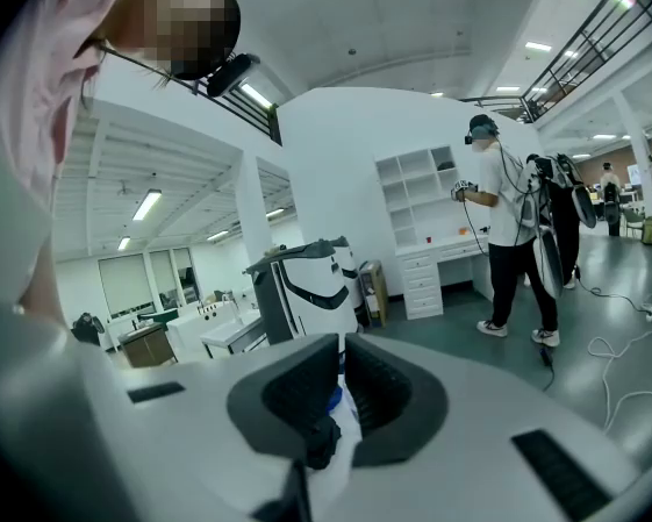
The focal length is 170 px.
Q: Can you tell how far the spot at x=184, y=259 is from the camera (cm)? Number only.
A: 488.4
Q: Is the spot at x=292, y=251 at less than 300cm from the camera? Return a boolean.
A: True
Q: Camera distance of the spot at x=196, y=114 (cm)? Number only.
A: 118.5
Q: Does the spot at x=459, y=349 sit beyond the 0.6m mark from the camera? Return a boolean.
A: True
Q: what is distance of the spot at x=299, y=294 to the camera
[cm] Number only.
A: 122.4
